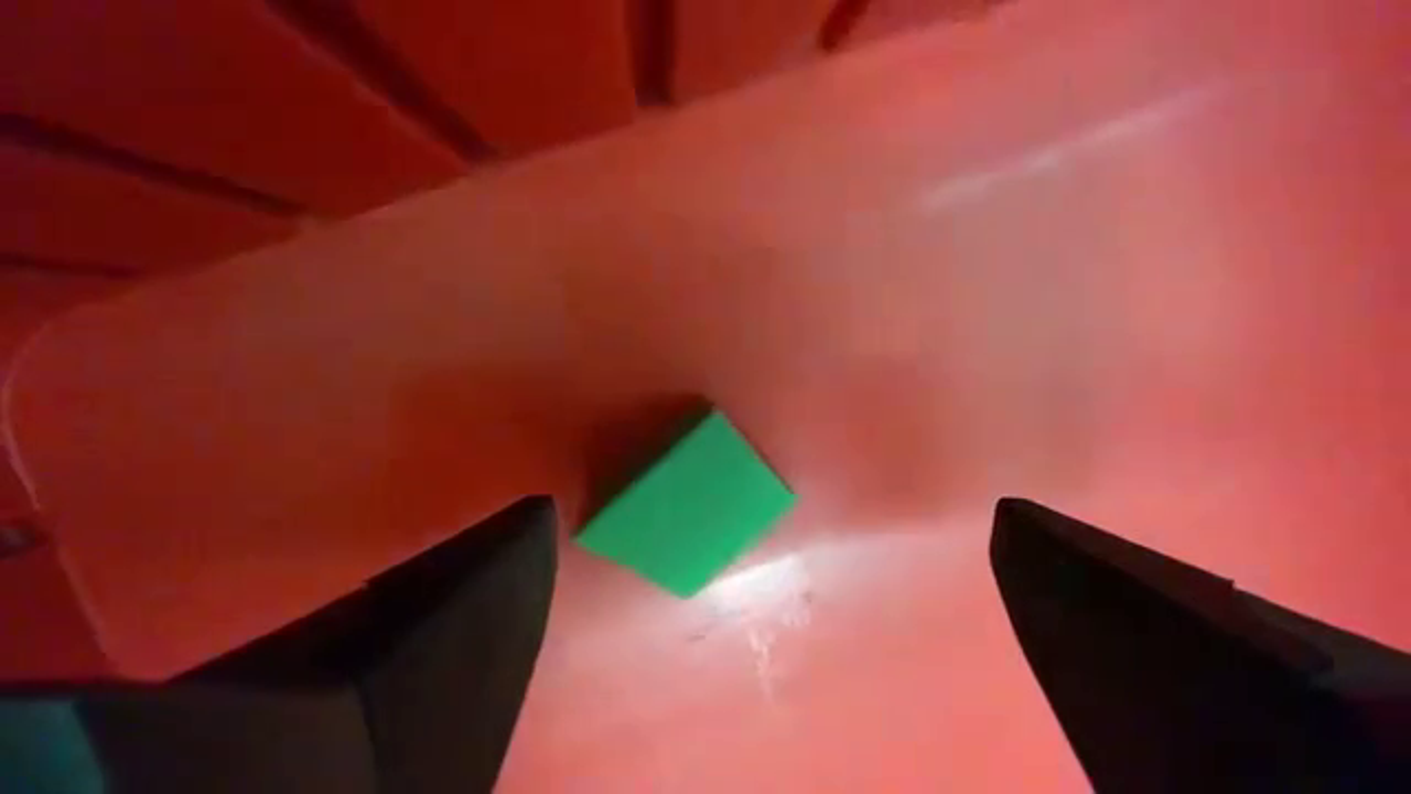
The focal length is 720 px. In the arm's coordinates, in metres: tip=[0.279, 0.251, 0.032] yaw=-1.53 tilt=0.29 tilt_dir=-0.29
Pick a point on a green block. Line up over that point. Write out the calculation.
Green block: at (708, 499)
Going straight down, the gripper lands at: (755, 498)
Gap right in the picture ≈ -0.008 m
Gap up in the picture ≈ 0.000 m
Picture right, in the arm's axes = (cos(yaw), sin(yaw)) = (cos(-1.53), sin(-1.53)) = (0.041, -0.999)
Picture up, in the arm's axes = (-sin(yaw), cos(yaw)) = (0.999, 0.041)
Move = gap right × picture right + gap up × picture up = -0.008 × (0.041, -0.999) + 0.000 × (0.999, 0.041) = (0.000, 0.008) m
Target = tip + move = (0.279, 0.251) + (0.000, 0.008) = (0.279, 0.259) m
Distance to move = √(0.000² + 0.008²) = 0.008 m
Already lined up (within 0.02 m)? 0.008 < 0.02, so yes
